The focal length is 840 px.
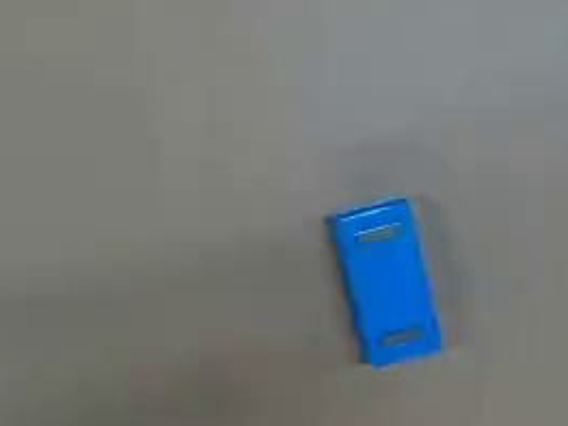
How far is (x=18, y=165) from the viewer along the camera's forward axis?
59.8 cm

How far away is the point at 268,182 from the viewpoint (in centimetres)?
59.1

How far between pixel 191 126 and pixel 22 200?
13.2 centimetres

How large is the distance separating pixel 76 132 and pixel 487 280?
30.7cm

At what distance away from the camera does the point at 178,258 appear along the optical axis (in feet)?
1.964

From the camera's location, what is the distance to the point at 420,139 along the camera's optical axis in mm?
583

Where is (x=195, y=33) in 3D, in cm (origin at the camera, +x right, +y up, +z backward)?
(-6.0, 12.2, -58.4)

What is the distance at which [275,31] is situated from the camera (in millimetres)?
582

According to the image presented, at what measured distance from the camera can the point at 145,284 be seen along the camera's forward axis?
601 mm

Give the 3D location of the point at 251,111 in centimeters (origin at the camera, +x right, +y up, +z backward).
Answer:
(-2.2, 7.0, -58.7)

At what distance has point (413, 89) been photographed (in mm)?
580

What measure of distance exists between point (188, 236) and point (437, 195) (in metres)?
0.177

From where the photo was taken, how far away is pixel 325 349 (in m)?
0.599

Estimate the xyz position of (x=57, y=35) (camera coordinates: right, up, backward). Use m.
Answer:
(-0.156, 0.122, -0.589)

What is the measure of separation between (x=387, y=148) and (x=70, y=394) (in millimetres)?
292

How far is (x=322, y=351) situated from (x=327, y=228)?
0.293 feet

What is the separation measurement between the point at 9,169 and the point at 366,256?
0.259 metres

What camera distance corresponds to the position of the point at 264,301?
598 mm
